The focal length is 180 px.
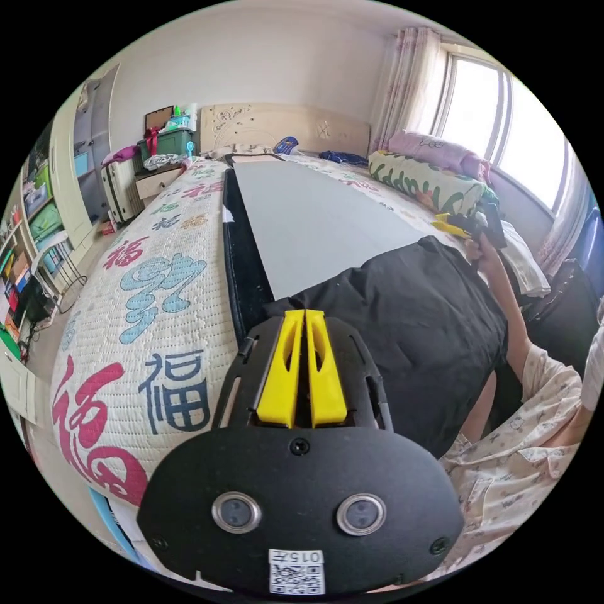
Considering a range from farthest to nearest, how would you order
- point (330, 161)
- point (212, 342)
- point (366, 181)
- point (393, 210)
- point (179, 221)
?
point (330, 161) > point (366, 181) > point (393, 210) > point (179, 221) > point (212, 342)

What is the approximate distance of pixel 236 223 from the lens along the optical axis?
37.5 cm

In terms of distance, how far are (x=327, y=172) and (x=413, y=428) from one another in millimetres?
1408

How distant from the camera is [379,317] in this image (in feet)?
0.797

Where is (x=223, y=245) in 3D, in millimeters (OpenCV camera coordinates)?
(-178, -133, 336)

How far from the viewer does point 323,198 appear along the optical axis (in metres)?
0.549

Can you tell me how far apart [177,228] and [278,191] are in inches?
14.52

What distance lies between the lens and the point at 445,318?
0.844 feet

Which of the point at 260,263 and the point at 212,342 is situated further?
the point at 260,263

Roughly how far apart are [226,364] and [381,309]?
227 mm

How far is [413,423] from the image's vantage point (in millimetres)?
158

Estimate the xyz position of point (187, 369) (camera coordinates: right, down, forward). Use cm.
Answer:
(-14.8, 7.6, 18.3)

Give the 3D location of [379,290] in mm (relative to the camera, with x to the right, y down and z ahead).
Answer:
(119, -28, 274)

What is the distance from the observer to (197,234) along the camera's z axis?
1.161 feet

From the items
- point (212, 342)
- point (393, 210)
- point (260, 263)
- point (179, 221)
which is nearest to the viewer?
point (212, 342)

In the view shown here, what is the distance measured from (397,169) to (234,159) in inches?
56.14

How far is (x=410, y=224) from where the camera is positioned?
1.822 feet

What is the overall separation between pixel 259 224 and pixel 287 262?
15.6cm

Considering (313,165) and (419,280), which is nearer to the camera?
(419,280)

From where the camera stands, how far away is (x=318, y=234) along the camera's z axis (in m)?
0.366

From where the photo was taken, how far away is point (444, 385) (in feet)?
0.602

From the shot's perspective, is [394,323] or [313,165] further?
[313,165]

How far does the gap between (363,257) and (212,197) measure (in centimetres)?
57.9
